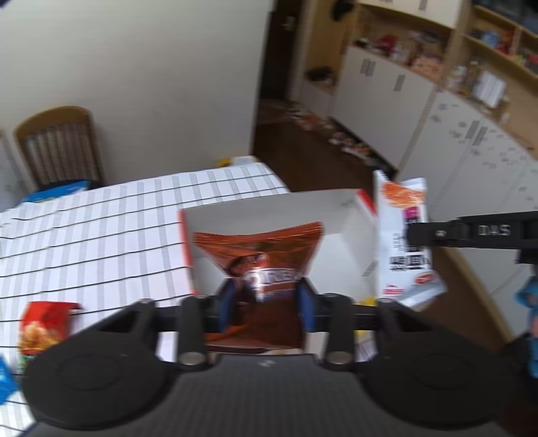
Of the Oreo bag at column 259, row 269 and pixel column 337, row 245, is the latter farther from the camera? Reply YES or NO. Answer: YES
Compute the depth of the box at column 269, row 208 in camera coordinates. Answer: approximately 0.35 meters
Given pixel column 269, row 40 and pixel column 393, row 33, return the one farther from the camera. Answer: pixel column 269, row 40
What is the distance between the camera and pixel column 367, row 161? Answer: approximately 2.09 meters
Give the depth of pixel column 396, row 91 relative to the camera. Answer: approximately 1.56 meters
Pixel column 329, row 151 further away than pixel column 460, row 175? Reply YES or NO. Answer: YES
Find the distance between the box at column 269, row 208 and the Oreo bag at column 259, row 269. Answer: approximately 0.22 meters
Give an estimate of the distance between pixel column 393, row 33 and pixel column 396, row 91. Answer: approximately 0.76 meters
